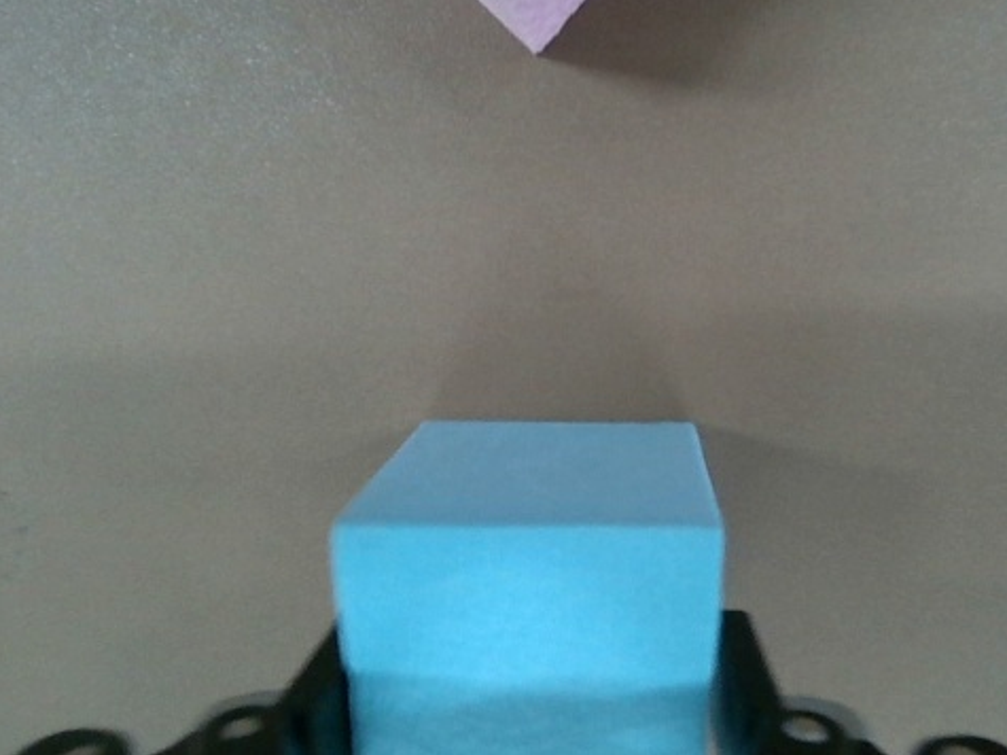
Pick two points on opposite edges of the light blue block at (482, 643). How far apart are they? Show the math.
Actual size: about 5.5 cm
Opposite edges: (342, 643), (715, 643)
Apparent size = 715 - 342 = 373 px
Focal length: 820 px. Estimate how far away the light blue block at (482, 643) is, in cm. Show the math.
Distance from the camera = focal length * actual size / apparent size = 820 * 5.5 / 373 = 12.1 cm
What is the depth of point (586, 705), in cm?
12.1
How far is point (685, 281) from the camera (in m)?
0.173
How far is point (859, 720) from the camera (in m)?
0.191
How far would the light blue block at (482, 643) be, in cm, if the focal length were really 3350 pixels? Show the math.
Distance from the camera = focal length * actual size / apparent size = 3350 * 5.5 / 373 = 49.4 cm
